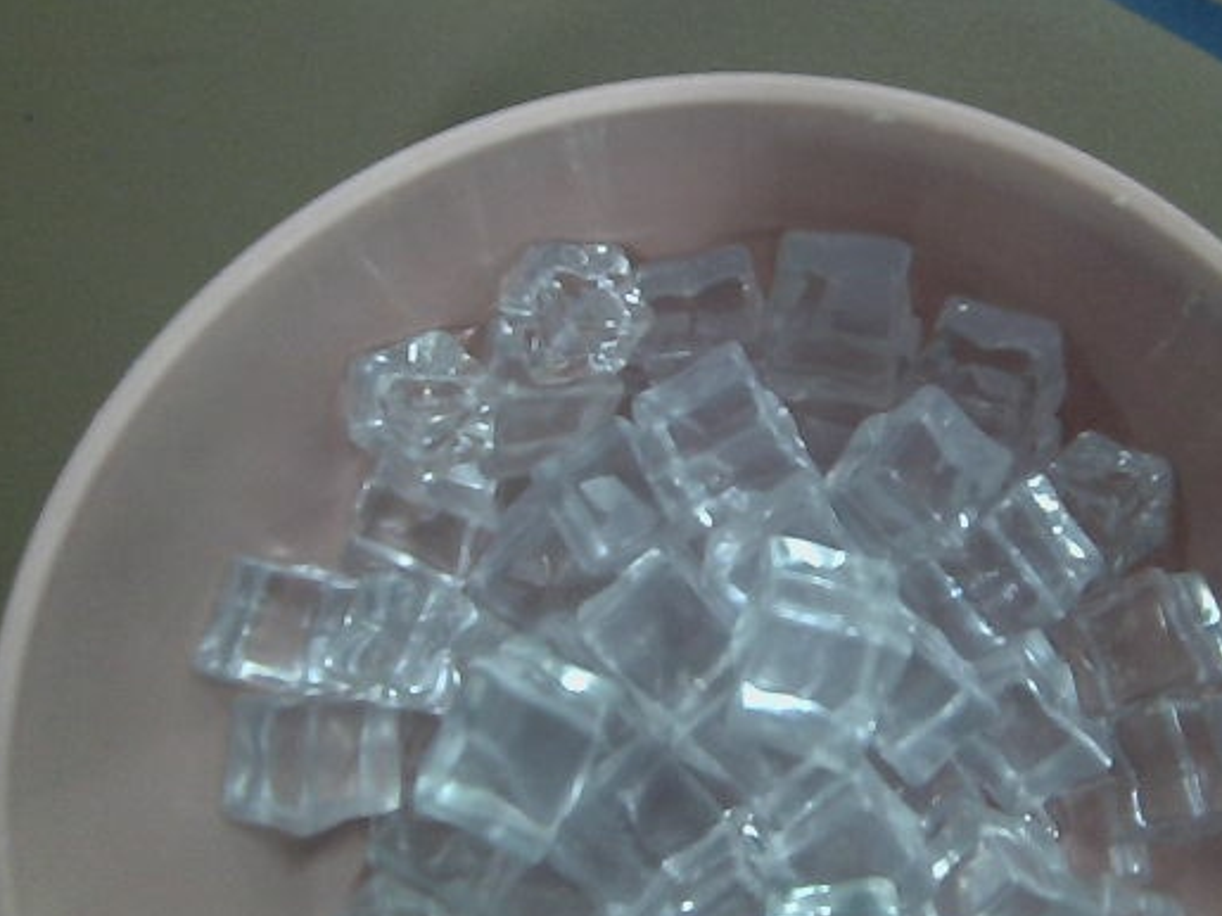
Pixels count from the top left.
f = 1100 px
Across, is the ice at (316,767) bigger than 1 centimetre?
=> Yes.
